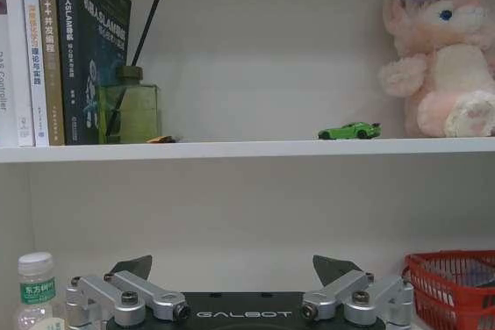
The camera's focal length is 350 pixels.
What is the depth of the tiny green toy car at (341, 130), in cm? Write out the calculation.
Physical span ≈ 7.8 cm
Edge pixels: (320, 130), (380, 130)
Span in the image = 380 - 320 = 60 px
Depth = focal length * physical span / span in the image = 350 * 7.8 / 60 = 45.5 cm
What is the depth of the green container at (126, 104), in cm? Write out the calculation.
Physical span ≈ 8.7 cm
Edge pixels: (98, 105), (157, 104)
Span in the image = sqrt((157 - 98)^2 + (105 - 104)^2) = 59 px
Depth = focal length * physical span / span in the image = 350 * 8.7 / 59 = 51.6 cm
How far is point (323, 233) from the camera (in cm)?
69.0
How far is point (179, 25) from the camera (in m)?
0.63
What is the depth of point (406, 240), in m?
0.70
